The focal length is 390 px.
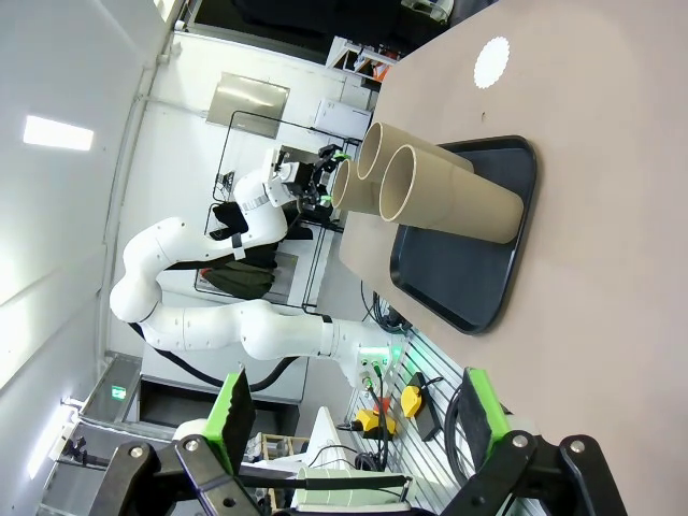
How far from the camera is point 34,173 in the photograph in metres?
2.155

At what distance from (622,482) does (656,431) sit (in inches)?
2.09

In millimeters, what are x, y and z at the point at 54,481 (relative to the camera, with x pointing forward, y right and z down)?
(2502, -2719, 2006)

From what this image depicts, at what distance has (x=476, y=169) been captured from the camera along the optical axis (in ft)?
1.791

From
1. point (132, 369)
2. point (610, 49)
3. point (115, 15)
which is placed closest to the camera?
point (610, 49)

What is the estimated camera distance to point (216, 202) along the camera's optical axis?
4076 millimetres

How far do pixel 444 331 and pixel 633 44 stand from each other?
45.6cm

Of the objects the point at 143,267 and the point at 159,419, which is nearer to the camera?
the point at 143,267

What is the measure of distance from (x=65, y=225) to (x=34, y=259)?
518mm

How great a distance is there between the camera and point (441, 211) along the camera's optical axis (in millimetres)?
397

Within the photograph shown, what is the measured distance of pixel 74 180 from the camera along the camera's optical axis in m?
2.803

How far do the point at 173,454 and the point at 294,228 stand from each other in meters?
4.011

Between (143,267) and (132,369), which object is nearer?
(143,267)

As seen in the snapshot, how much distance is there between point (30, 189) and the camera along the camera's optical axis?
2142mm

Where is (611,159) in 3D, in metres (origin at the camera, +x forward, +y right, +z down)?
(0.313, 0.264, -0.106)

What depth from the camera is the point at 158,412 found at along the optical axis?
4570 millimetres

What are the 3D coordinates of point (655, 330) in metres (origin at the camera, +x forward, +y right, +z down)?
(0.244, 0.254, 0.052)

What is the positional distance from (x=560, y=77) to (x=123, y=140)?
434.5 cm

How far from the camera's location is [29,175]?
208.9 centimetres

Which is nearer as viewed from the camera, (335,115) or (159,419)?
(335,115)

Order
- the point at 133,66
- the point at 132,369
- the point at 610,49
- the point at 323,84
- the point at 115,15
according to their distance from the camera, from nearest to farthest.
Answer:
the point at 610,49
the point at 115,15
the point at 133,66
the point at 323,84
the point at 132,369

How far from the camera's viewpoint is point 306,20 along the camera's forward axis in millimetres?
2120

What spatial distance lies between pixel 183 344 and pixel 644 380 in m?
0.941
